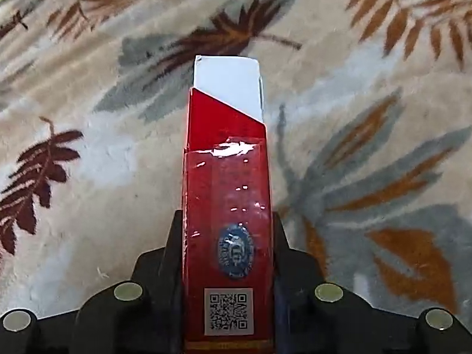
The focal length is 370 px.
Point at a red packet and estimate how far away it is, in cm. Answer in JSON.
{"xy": [227, 209], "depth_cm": 9.4}
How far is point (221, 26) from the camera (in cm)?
29.3
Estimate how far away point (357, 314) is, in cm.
7.0
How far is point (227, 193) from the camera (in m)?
0.096
